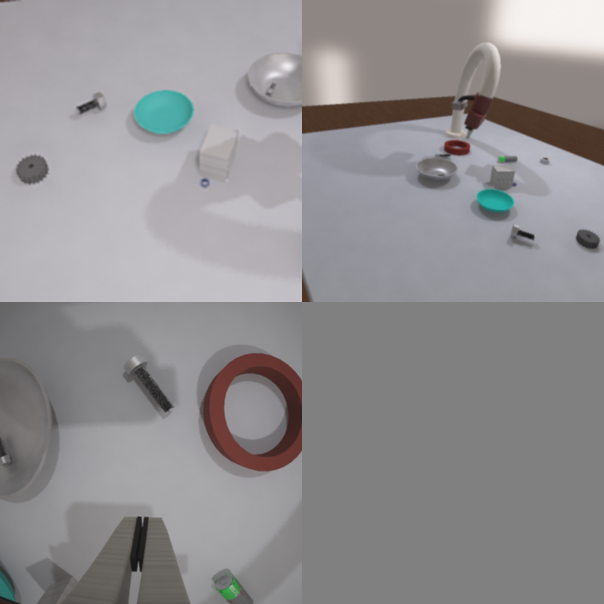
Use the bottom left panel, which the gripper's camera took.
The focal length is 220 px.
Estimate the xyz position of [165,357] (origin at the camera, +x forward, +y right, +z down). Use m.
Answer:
(0.179, 0.012, -0.085)

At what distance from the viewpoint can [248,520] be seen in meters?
0.19

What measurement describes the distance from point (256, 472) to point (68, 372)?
19.8 centimetres

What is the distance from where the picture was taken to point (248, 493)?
0.19m

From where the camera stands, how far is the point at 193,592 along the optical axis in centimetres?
19.7

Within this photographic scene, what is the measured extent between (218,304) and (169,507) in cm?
20.3

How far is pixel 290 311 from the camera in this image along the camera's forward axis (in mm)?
167

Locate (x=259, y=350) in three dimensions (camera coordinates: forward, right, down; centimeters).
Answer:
(17.4, 10.4, -9.9)

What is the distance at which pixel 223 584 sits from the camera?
0.18m

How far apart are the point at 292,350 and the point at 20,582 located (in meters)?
0.41

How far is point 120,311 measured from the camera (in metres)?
0.18

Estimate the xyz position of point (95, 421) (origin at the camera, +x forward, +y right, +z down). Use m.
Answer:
(0.186, -0.049, -0.027)

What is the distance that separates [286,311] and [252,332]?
0.06 meters

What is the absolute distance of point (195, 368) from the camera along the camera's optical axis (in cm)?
17.8

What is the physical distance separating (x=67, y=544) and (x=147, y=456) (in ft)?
0.41

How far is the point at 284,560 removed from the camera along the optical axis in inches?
7.51

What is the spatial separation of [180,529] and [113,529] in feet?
0.20

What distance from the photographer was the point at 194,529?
0.625ft
